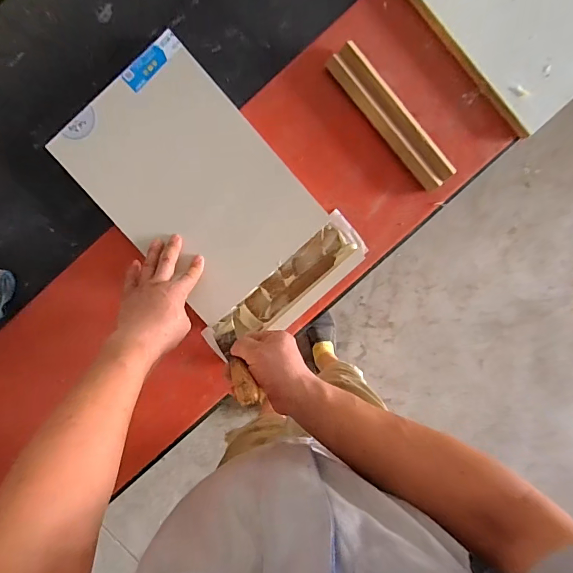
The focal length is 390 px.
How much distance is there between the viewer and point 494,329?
1470 millimetres

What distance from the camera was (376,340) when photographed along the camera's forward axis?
1421mm

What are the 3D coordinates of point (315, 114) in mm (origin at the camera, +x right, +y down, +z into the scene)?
(40, -248, 605)

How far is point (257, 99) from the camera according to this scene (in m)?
0.60

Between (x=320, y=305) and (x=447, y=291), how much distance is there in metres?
1.03

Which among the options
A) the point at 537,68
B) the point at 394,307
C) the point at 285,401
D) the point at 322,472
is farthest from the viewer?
the point at 394,307

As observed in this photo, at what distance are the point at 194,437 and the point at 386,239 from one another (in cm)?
104.4

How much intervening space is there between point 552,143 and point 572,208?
0.802 ft

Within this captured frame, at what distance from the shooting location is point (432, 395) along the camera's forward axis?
144.6cm

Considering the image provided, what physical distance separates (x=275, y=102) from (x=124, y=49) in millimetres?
232

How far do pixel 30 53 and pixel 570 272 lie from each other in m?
1.70

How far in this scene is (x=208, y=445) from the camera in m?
1.31

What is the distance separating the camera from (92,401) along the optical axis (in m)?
0.34

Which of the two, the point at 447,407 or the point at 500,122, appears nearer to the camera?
the point at 500,122

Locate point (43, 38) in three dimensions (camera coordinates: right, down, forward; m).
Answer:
(-0.349, -0.350, 0.569)

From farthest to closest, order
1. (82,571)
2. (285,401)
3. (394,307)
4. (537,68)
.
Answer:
(394,307), (537,68), (285,401), (82,571)

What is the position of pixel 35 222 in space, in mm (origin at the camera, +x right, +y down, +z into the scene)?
(-370, -92, 560)

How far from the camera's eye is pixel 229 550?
0.27 m

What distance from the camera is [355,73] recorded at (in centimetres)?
60.1

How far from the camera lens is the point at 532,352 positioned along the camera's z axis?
4.810ft

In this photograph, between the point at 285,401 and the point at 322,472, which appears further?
the point at 285,401

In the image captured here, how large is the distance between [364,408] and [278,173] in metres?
0.37

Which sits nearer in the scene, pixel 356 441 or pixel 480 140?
pixel 356 441
